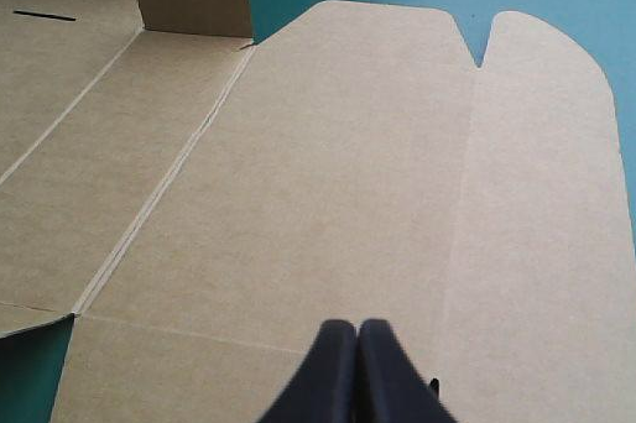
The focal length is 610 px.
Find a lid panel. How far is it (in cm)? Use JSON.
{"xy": [364, 171], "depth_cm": 39.5}
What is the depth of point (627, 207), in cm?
37.4
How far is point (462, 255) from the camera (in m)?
0.345
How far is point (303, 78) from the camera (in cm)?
47.2
